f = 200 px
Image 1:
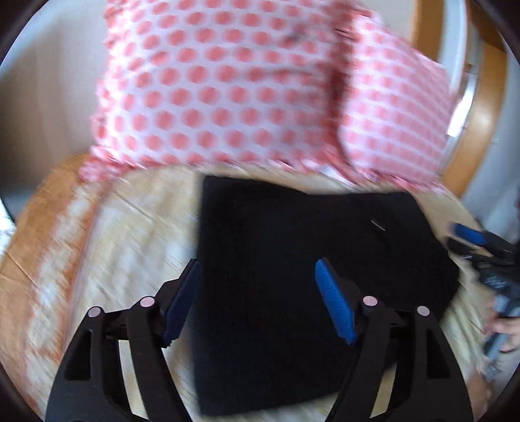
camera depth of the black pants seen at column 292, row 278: 17.3 centimeters.
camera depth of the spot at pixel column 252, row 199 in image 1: 22.9 centimeters.
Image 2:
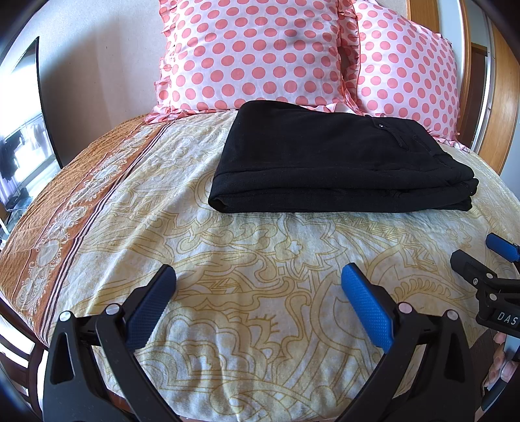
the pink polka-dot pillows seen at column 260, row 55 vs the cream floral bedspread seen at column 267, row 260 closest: The cream floral bedspread.
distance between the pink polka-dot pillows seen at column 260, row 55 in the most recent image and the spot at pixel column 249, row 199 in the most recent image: 37.5 centimeters.
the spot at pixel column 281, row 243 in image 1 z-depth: 19.6 centimeters.
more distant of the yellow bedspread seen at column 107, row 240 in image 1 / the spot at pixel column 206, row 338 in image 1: The yellow bedspread seen at column 107, row 240 in image 1.
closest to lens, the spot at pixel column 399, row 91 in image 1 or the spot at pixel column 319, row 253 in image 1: The spot at pixel column 319, row 253 in image 1.
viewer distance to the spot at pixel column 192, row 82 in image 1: 24.5 centimeters.
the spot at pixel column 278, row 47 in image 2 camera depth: 32.4 centimeters.
